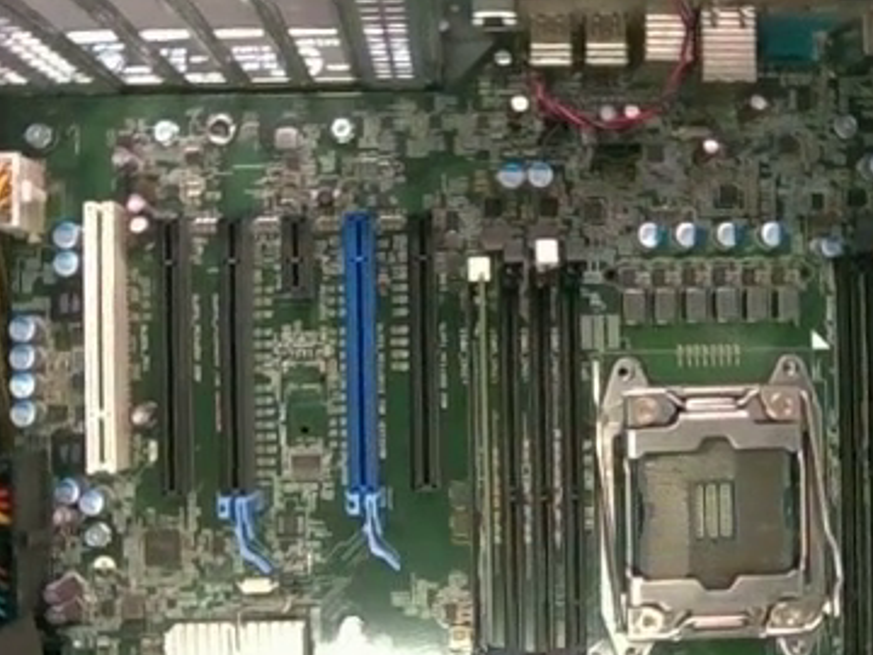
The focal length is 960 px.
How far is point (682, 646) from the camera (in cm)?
32.5
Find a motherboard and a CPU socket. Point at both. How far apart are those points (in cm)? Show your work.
Motherboard: at (415, 384), depth ~ 31.5 cm
CPU socket: at (716, 532), depth ~ 32.5 cm
Gap in the image plane ~ 11.4 cm
Depth gap = 32.5 - 31.5 = 1.0 cm
Distance = sqrt(gap in the image plane**2 + depth gap**2) = sqrt(11.4**2 + 1.0**2) = 11.4 cm
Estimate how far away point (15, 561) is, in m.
0.294
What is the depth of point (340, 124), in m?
0.324
